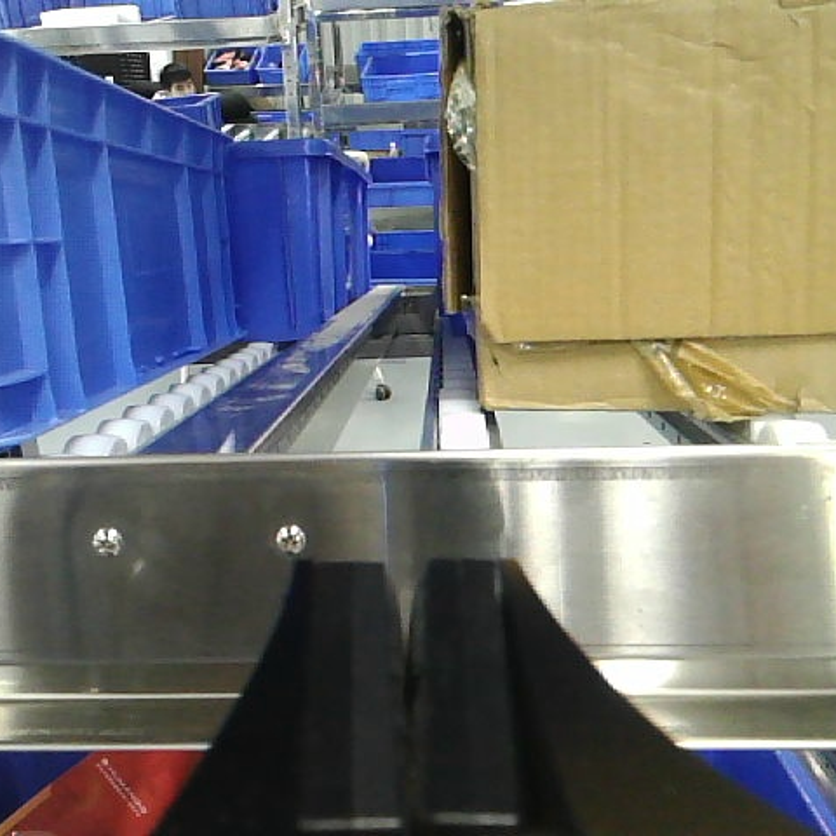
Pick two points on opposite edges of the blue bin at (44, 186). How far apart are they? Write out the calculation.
Real size ≈ 15.8 cm
Endpoints: (44, 54), (44, 429)
Size in the image = 429 - 54 = 375 px
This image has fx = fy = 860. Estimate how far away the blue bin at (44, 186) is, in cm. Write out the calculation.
Depth = focal length · real size / size in the image = 860 · 15.8 / 375 = 36.2 cm
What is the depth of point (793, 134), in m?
0.388
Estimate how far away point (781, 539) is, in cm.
26.3
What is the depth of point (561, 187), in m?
0.403
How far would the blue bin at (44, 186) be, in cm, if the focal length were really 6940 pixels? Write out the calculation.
Depth = focal length · real size / size in the image = 6940 · 15.8 / 375 = 292.4 cm
